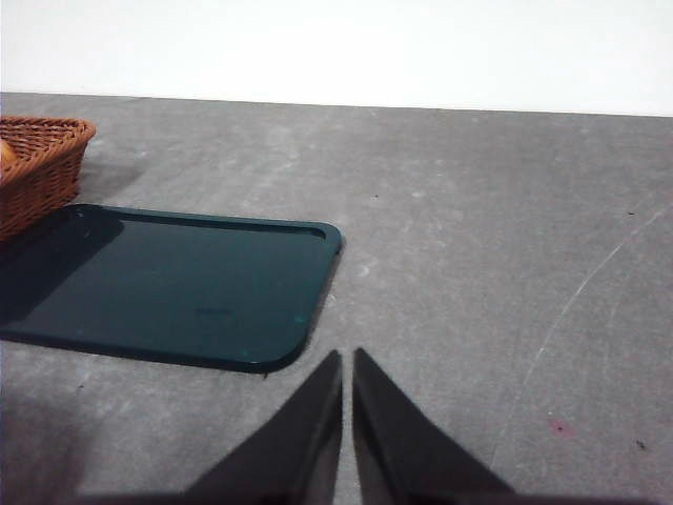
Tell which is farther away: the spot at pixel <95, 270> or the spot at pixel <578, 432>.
The spot at pixel <95, 270>.
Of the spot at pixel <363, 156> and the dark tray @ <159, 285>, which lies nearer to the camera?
The dark tray @ <159, 285>.
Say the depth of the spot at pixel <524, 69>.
635 millimetres.
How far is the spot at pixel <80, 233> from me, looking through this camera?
405 millimetres.
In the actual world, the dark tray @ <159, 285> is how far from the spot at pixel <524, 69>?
543 millimetres.
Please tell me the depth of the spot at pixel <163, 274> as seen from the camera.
353 millimetres.
